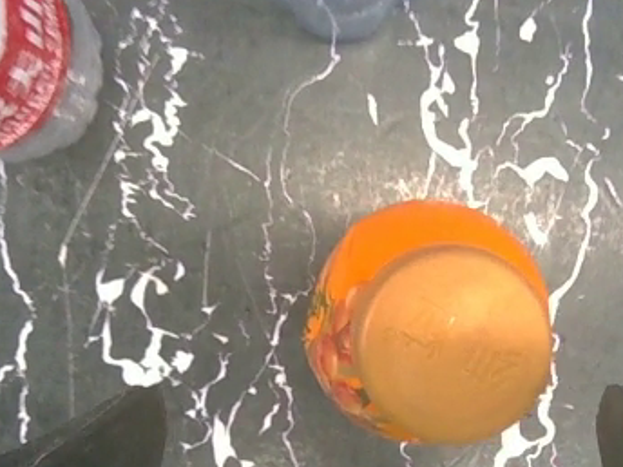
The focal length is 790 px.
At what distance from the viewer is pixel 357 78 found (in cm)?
27.2

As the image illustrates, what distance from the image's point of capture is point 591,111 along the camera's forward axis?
0.267 metres

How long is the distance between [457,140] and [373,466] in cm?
11.7

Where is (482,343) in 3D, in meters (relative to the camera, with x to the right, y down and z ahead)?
(0.033, 0.021, 0.146)

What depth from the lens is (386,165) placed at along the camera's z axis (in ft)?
0.888

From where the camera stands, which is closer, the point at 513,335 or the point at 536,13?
the point at 513,335

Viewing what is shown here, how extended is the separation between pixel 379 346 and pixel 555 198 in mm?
142

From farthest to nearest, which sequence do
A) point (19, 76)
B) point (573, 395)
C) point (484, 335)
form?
point (573, 395) → point (19, 76) → point (484, 335)

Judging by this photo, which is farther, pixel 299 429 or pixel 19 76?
pixel 299 429

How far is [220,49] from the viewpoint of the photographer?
0.899ft

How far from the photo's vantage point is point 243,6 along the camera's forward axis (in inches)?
10.78

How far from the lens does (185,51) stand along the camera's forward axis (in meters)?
0.275

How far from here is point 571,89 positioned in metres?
0.268

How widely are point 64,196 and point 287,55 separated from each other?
3.50 inches

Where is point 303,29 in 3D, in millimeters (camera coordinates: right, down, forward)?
(-2, -68, 273)

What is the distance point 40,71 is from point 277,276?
101 mm

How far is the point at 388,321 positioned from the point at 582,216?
0.474 feet

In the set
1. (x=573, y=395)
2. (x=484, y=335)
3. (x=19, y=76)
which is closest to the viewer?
(x=484, y=335)

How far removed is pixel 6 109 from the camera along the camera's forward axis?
0.203m

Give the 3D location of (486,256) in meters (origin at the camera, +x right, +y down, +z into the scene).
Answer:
(0.034, 0.004, 0.150)

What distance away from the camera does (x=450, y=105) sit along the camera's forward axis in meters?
0.270

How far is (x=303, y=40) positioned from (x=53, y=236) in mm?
107

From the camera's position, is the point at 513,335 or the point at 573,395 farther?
the point at 573,395
